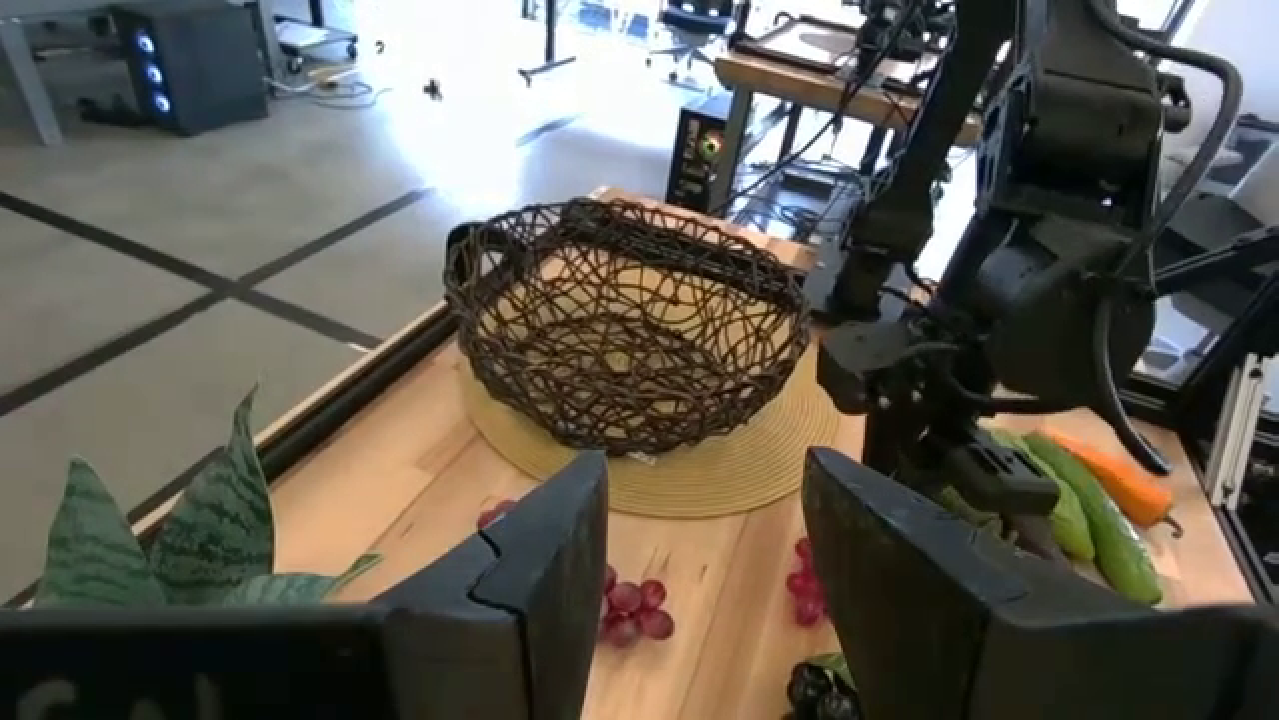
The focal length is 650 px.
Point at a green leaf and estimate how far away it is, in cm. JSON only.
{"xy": [214, 543], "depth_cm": 23.3}
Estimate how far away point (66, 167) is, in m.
2.471
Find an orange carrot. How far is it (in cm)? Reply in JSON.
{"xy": [1144, 499], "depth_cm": 55.7}
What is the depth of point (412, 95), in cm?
377.9
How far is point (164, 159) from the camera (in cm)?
266.2
